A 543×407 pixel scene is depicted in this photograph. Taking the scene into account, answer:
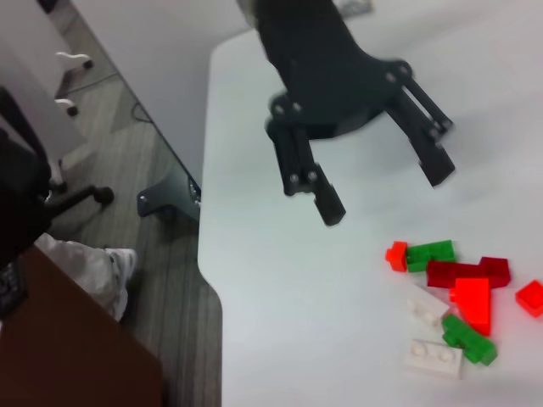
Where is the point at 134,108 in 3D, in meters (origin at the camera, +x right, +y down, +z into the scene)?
(-0.639, -0.439, 2.324)

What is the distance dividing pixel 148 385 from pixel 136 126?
1.308 m

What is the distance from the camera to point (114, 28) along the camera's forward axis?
0.698 m

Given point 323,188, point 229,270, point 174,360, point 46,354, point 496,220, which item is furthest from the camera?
point 174,360

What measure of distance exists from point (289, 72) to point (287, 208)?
15.5 cm

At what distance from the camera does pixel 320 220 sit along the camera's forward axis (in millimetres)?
420

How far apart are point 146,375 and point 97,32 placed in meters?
0.793

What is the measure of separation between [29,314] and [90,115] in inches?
69.65

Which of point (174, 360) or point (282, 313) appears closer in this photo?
point (282, 313)

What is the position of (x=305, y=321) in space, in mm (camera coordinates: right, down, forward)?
(21, 81, 363)

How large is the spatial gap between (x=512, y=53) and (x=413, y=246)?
0.219 m

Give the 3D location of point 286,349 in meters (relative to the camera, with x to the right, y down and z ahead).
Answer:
(0.007, 0.099, 0.354)

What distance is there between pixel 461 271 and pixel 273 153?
0.747 feet

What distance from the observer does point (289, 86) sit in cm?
31.1

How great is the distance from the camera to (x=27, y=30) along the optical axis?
2710 mm

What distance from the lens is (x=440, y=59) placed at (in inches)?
19.45

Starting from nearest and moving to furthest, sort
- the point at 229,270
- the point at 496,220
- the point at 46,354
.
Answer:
the point at 496,220 < the point at 229,270 < the point at 46,354

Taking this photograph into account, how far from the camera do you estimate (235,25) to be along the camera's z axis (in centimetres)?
68.8

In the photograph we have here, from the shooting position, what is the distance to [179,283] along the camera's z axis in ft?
4.894

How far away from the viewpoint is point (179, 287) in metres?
1.482

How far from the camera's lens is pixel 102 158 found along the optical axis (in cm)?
214.1

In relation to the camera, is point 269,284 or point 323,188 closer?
point 323,188

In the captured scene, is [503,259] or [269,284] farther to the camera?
[269,284]
